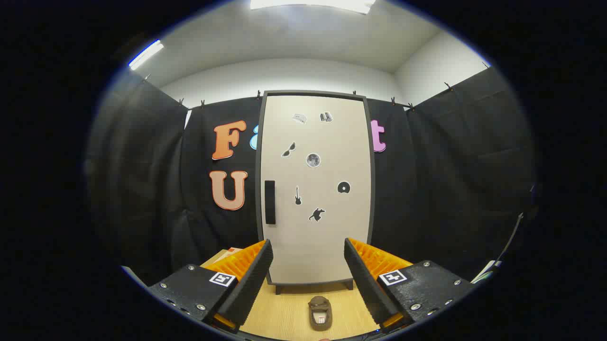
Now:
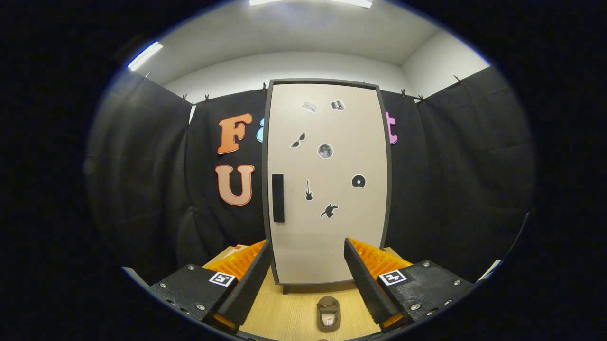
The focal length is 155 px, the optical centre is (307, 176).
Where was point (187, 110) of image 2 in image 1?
[183, 115]
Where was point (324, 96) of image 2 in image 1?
[313, 108]
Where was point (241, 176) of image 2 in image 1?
[234, 181]
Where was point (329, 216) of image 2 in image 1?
[316, 219]
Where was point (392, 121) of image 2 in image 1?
[381, 129]
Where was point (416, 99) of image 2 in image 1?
[406, 107]
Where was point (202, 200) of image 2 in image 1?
[196, 204]
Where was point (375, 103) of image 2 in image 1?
[361, 115]
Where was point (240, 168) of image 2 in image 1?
[233, 174]
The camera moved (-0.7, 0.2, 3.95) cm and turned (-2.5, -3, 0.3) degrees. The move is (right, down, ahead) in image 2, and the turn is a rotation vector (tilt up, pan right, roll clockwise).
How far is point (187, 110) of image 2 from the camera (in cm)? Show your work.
Same point in image 1: (183, 115)
Lens distortion: too large to triangulate
Depth by eye ≈ 94.0 cm
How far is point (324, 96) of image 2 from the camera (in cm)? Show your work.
Same point in image 1: (313, 108)
Lens distortion: too large to triangulate
Depth by eye ≈ 39.6 cm
